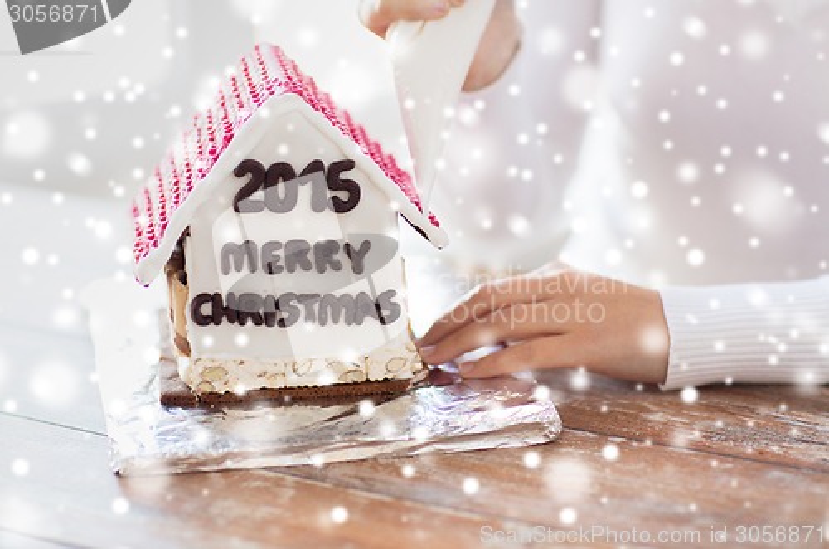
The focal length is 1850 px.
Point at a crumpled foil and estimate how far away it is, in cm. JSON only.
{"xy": [290, 423], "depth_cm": 120.8}
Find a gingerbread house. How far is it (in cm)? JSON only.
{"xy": [282, 241], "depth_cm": 122.6}
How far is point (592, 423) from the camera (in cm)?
124.0
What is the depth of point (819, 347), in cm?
133.0
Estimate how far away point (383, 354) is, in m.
1.260
